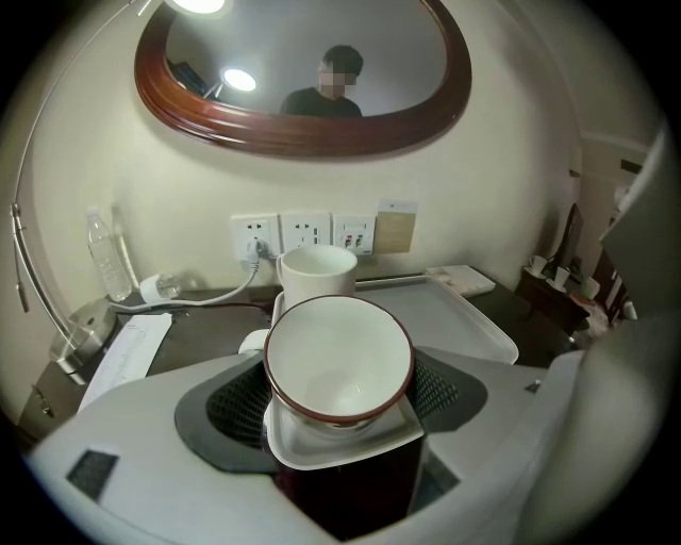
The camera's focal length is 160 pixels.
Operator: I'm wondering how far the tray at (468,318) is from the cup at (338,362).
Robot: Estimated: 25.9 cm.
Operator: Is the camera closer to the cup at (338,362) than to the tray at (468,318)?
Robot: yes
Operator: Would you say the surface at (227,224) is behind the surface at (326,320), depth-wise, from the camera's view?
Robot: yes
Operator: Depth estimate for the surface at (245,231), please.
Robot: It's about 26.7 cm away.
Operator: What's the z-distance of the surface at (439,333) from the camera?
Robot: 20.1 cm.
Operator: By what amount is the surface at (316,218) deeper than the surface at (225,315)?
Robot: About 6.6 cm.
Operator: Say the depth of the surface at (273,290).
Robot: Roughly 31.0 cm.
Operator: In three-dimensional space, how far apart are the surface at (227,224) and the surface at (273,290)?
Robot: Best guess: 15.6 cm.
